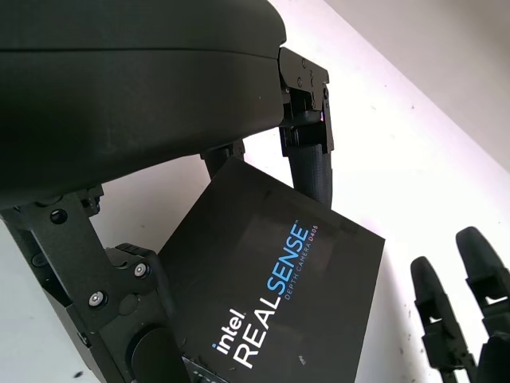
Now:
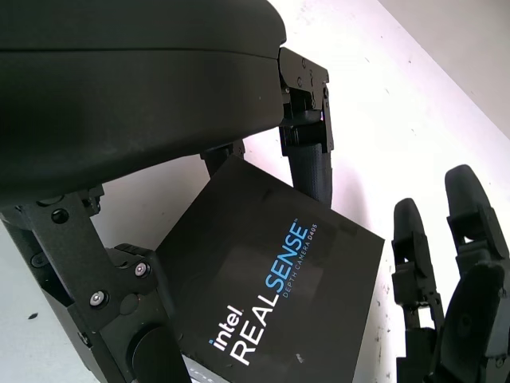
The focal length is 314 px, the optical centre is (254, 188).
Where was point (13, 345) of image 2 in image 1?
out of view
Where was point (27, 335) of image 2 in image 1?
out of view
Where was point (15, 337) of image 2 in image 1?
out of view
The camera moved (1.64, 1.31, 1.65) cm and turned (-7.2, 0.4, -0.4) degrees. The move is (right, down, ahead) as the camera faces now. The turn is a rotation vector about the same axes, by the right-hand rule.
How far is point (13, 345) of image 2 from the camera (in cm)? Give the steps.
Same point in image 1: out of view, so can't triangulate
Estimated depth ≈ 14.1 cm
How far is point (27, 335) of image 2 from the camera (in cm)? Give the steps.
Same point in image 1: out of view, so can't triangulate
Estimated depth ≈ 14.4 cm
